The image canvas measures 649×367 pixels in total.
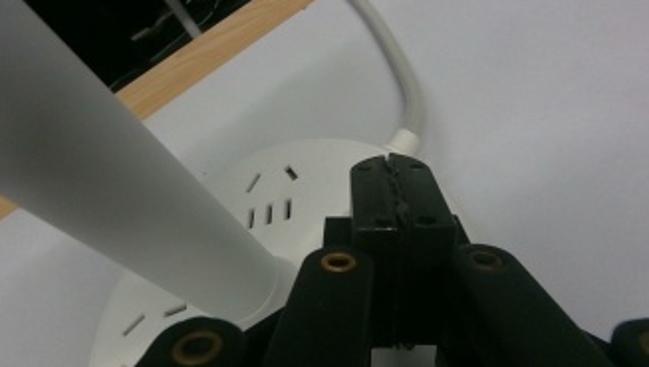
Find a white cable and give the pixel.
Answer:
[399, 66]

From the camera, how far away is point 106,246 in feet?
0.26

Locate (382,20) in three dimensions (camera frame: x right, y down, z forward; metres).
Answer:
(0.030, -0.085, 0.224)

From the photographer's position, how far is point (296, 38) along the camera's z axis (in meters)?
0.25

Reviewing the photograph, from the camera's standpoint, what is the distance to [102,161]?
68mm

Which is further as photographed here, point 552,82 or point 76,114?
point 552,82

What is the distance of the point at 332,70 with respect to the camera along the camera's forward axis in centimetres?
22.0

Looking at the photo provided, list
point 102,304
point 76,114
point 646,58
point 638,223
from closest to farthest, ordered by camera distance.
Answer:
point 76,114
point 638,223
point 646,58
point 102,304

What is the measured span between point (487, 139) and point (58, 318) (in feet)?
0.64

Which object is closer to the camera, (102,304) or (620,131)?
(620,131)

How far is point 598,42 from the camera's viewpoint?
164 mm

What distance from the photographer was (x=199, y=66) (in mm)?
277

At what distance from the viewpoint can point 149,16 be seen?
1.51 m

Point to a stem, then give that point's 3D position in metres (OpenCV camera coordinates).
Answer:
(52, 149), at (-0.039, -0.005, 0.063)

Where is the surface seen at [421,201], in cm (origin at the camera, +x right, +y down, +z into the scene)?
(1.9, 0.3, 8.2)

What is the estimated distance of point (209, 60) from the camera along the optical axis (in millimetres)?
276

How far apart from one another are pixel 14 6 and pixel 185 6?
167.2 cm

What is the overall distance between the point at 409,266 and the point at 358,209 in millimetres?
15

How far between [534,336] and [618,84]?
0.452 ft
